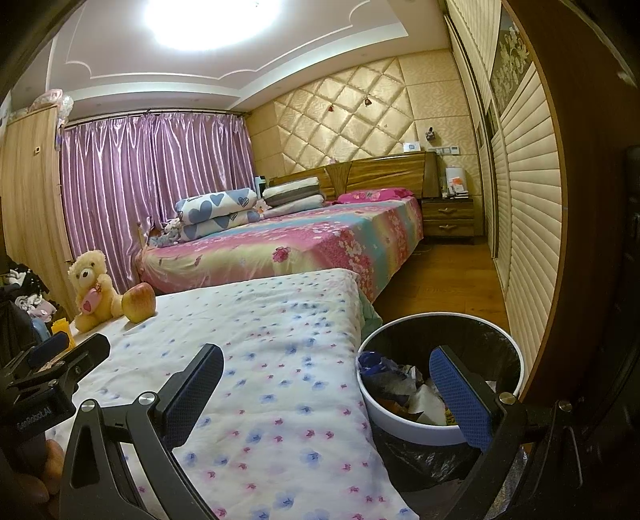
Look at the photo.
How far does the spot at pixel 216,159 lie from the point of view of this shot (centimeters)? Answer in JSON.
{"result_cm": 253.7}
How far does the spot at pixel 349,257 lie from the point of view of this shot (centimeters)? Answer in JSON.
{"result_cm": 88.2}
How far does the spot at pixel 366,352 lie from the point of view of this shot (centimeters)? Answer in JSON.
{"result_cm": 24.4}
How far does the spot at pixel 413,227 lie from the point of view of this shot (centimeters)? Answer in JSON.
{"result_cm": 172.9}
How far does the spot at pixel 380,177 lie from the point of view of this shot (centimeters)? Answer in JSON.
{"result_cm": 231.8}
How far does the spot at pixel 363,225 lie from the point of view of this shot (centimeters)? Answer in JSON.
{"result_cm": 103.8}
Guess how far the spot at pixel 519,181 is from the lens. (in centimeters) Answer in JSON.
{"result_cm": 68.5}
